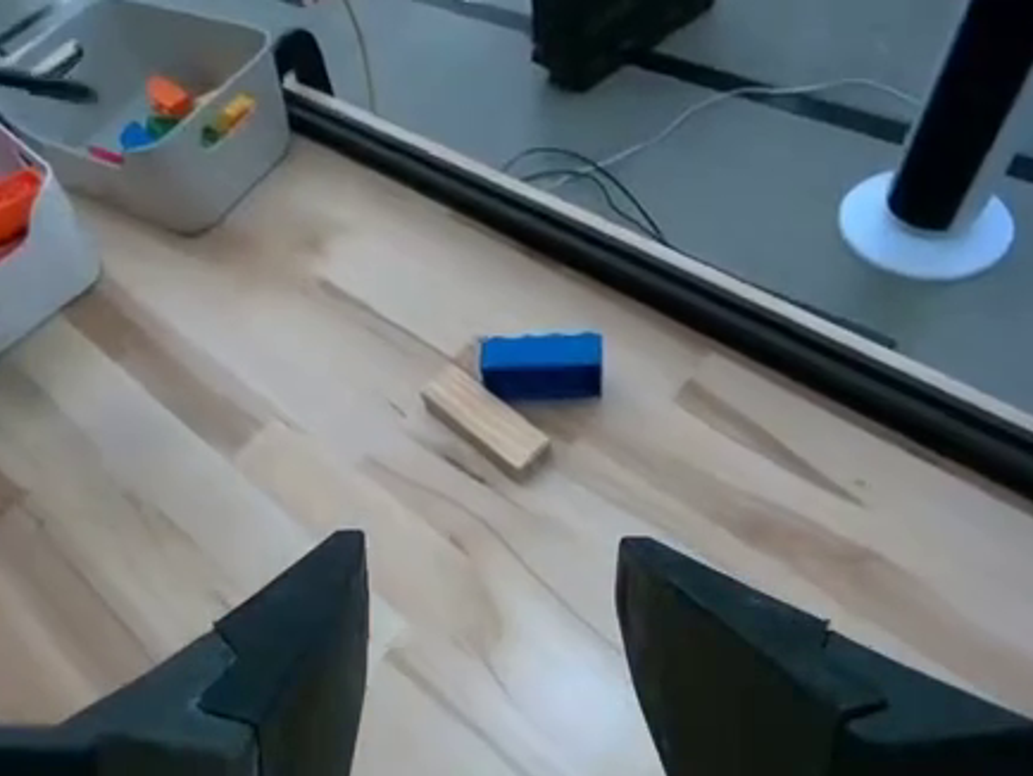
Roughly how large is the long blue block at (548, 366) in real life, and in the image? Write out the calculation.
Real size ≈ 6.3 cm
Edges: (479, 366), (600, 366)
Size in the image = 600 − 479 = 121 px
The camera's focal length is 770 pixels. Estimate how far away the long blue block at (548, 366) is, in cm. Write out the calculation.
Distance = focal length × real size / size in the image = 770 × 6.3 / 121 = 40.1 cm
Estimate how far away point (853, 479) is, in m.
0.370
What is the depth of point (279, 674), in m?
0.065
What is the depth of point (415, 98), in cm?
203.4
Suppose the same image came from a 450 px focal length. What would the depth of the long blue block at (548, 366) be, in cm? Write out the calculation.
Distance = focal length × real size / size in the image = 450 × 6.3 / 121 = 23.4 cm
